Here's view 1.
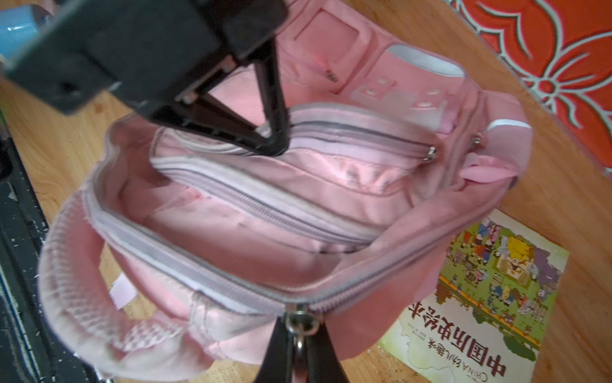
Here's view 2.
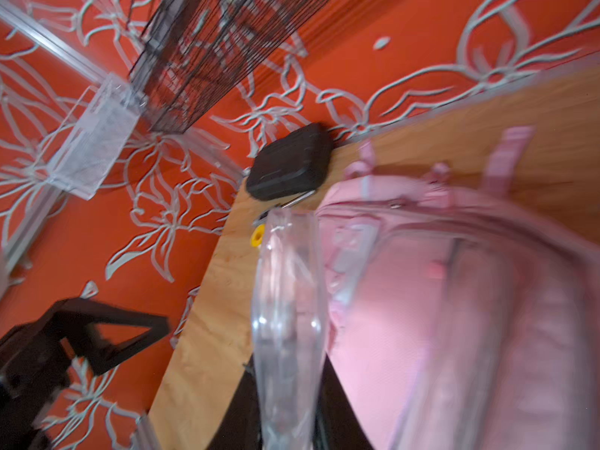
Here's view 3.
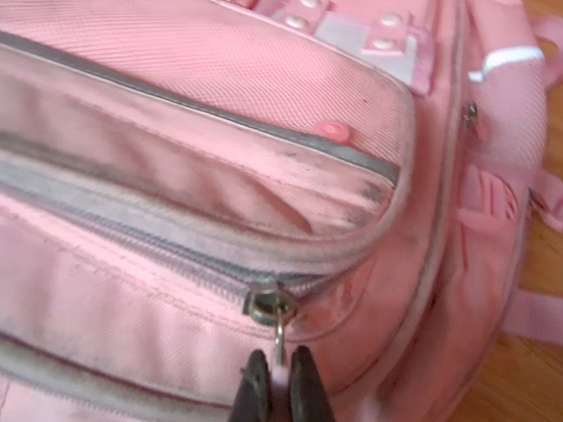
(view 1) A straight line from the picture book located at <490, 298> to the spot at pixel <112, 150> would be 43.0 centimeters long.
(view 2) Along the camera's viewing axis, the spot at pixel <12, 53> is 53.5 centimeters out.
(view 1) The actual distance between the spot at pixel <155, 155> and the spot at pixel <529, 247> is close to 45.5 centimeters.
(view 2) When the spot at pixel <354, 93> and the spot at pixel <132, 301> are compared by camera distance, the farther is the spot at pixel <132, 301>.
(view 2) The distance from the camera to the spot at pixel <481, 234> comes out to 23.5 centimeters.
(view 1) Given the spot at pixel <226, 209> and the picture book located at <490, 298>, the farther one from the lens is the picture book located at <490, 298>.
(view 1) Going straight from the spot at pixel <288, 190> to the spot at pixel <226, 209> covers 4.3 centimeters.
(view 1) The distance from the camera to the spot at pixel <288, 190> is 12.8 centimeters.
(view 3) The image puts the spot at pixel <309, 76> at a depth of 15.8 centimeters.
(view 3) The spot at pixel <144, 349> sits 11.6 centimeters from the camera.
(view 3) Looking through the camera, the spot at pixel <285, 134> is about 14.2 centimeters away.
